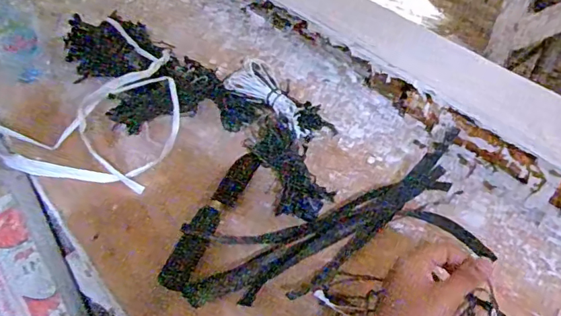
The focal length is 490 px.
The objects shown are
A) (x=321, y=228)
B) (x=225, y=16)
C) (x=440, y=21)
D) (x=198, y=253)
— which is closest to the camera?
(x=198, y=253)

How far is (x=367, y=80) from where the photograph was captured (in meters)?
0.719

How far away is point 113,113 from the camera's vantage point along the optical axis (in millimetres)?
586

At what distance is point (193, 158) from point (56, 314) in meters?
0.833

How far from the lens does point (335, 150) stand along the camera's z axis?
2.037 feet

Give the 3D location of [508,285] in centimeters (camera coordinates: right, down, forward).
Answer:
(23.4, 13.1, 49.9)

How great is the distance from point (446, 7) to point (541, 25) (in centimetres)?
110.5

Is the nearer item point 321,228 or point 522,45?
point 321,228

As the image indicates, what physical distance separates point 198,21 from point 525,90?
0.505 meters

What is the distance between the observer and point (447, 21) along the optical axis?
242.2 centimetres

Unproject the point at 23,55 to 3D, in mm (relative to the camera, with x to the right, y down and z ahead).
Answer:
(-342, -136, 647)

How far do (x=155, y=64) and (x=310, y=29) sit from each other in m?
0.260

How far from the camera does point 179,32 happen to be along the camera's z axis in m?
0.759

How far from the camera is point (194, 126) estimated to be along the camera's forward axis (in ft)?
2.036

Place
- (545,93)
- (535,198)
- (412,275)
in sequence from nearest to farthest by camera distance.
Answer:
(412,275)
(535,198)
(545,93)

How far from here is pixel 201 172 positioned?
0.578 metres

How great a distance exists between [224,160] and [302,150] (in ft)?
0.329

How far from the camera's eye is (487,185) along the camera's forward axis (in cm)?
59.2

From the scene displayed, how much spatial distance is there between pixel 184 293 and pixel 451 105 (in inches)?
15.59

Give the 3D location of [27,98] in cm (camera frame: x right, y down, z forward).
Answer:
(-34.8, -8.2, 67.0)

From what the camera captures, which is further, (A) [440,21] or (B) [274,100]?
(A) [440,21]

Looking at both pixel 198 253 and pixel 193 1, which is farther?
pixel 193 1

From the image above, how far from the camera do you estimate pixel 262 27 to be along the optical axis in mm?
814
